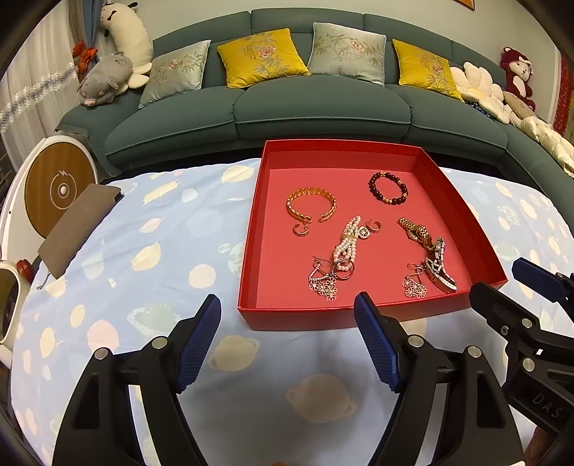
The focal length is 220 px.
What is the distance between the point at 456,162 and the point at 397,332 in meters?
1.440

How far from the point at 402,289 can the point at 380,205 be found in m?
0.121

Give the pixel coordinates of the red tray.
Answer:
(481,251)

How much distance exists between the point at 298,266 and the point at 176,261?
0.443ft

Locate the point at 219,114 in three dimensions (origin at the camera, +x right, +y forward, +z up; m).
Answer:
(-0.264, 0.728, 0.486)

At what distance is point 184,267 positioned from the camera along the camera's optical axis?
221 millimetres

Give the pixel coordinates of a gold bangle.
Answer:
[311,206]

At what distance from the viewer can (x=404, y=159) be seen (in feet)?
0.981

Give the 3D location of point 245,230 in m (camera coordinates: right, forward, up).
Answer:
(-0.048, 0.251, 0.012)

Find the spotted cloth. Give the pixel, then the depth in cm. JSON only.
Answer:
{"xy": [144, 251], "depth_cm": 23.7}

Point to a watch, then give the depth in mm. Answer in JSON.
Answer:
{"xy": [421, 234], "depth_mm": 217}

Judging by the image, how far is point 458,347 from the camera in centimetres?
14.4

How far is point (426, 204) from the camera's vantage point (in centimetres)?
26.6

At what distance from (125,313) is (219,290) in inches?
4.54

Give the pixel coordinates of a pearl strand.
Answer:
(346,243)

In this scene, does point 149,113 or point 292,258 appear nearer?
point 292,258

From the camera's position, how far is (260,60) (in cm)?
83.3

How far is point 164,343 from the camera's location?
6.7 centimetres

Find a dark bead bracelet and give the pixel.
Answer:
(388,187)

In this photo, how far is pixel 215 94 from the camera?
79.6 centimetres

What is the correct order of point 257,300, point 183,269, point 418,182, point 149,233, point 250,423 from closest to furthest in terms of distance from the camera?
point 250,423 → point 257,300 → point 183,269 → point 149,233 → point 418,182

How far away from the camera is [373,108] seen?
27.45 inches

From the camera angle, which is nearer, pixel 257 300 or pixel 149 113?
pixel 257 300
